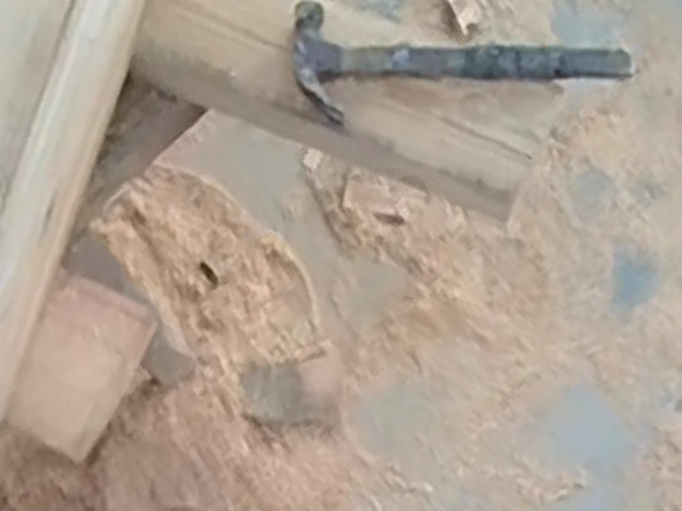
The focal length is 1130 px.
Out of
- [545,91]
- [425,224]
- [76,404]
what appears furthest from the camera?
[425,224]

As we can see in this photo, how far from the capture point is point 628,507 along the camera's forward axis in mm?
1457

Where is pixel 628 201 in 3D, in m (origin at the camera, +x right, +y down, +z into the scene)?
(0.420, -0.078, 1.644)

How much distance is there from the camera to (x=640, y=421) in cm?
150.9

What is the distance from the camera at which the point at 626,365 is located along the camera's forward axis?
5.064ft

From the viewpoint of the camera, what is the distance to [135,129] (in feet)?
3.744

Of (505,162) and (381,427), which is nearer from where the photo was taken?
(505,162)

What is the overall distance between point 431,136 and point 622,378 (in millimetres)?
630

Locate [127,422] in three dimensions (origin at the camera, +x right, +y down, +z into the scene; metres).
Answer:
(-0.274, 0.215, 1.455)

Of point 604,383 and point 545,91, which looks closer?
point 545,91

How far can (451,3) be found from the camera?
5.809 feet

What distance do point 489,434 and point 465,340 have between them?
0.459 ft

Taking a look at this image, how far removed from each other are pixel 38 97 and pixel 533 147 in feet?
1.449

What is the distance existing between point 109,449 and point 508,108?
712 millimetres

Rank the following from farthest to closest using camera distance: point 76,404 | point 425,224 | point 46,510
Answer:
1. point 425,224
2. point 46,510
3. point 76,404

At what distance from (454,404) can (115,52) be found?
0.711 m

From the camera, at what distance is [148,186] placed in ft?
5.372

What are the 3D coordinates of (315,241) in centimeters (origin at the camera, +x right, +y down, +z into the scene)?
(-3.6, -2.0, 161.8)

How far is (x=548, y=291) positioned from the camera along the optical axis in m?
1.569

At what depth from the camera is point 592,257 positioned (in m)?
1.609

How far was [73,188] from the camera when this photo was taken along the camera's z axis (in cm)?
103.1

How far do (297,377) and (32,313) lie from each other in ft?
1.900

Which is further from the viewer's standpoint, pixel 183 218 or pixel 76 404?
pixel 183 218
